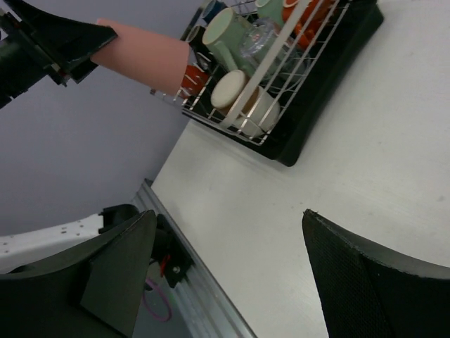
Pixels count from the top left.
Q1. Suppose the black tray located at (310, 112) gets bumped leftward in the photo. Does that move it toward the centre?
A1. yes

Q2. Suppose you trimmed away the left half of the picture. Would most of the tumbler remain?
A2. no

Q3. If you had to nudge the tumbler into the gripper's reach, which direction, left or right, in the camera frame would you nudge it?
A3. right

